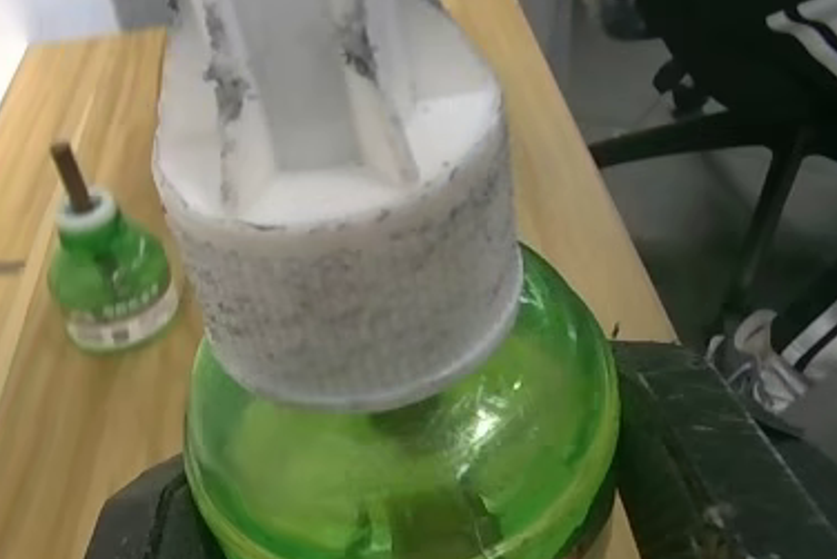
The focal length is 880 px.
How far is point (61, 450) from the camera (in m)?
0.301
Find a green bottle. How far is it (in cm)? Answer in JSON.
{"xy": [110, 275], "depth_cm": 30.6}
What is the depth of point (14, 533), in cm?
27.9
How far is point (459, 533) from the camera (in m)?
0.076
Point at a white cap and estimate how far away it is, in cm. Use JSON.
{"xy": [337, 179], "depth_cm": 5.9}
